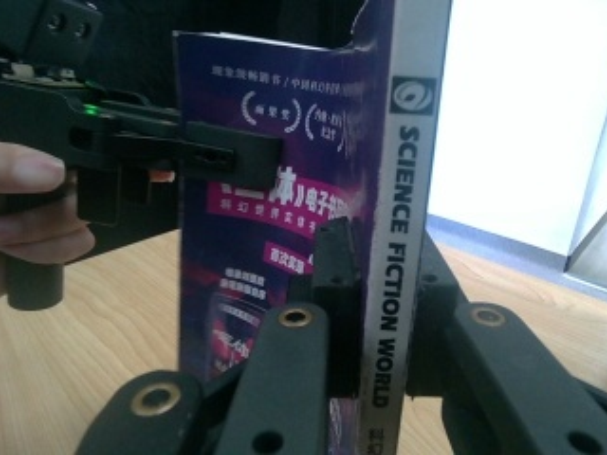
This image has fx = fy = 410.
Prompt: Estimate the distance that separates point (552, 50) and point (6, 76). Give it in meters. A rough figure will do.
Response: 1.8 m

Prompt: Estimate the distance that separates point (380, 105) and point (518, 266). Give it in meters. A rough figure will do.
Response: 1.9 m

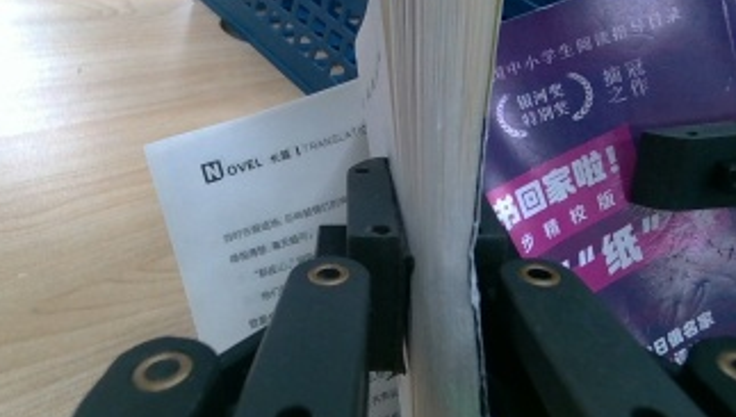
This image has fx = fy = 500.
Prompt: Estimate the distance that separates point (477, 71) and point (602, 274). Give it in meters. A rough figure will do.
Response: 0.1 m

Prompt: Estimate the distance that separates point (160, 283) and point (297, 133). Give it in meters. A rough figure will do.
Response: 0.1 m

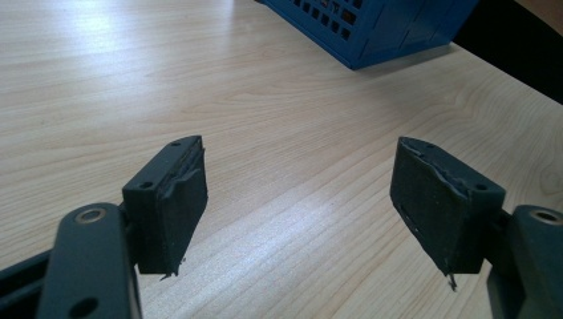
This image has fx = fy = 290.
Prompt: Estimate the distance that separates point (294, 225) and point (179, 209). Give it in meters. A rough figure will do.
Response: 0.1 m

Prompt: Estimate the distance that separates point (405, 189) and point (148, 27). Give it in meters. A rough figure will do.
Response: 0.3 m

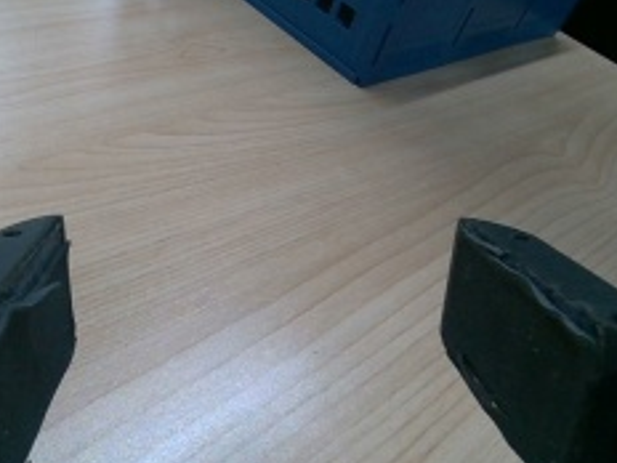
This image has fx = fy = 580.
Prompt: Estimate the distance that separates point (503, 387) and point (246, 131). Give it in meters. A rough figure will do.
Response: 0.2 m

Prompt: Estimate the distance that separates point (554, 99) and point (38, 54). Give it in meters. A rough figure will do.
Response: 0.3 m

